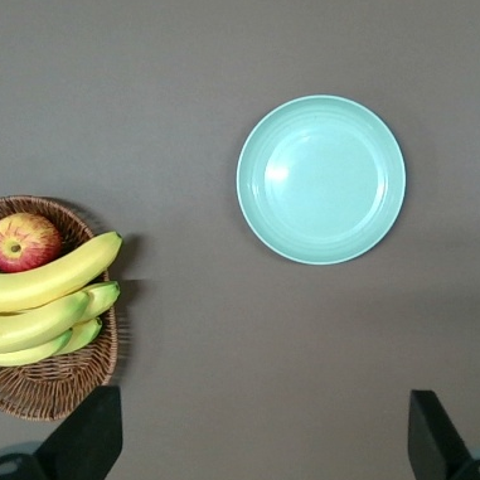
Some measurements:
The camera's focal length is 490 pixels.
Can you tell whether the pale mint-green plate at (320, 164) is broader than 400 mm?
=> no
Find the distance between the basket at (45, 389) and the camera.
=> around 61.6 cm
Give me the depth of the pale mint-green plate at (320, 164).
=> around 59.2 cm
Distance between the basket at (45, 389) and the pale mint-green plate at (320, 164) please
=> around 44.9 cm
